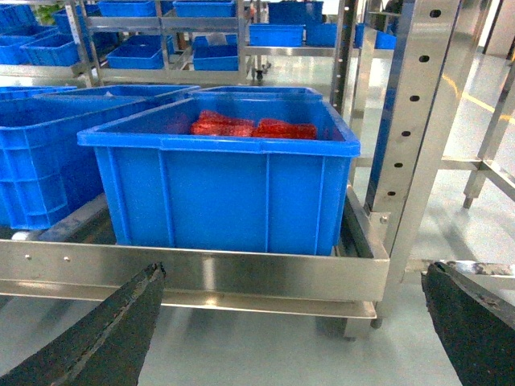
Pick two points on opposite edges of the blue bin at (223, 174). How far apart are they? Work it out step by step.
True span ~ 32.0 cm
Edge pixels: (100, 170), (347, 178)
Span in the image = sqrt((347 - 100)**2 + (178 - 170)**2) = 247 px
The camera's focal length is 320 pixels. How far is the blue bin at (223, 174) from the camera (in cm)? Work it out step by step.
Depth = focal length * true span / span in the image = 320 * 32.0 / 247 = 41.5 cm
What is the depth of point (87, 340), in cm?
6.7
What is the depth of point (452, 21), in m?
0.384
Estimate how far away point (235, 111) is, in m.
0.830
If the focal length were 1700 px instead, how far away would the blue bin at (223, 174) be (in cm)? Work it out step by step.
Depth = focal length * true span / span in the image = 1700 * 32.0 / 247 = 220.2 cm
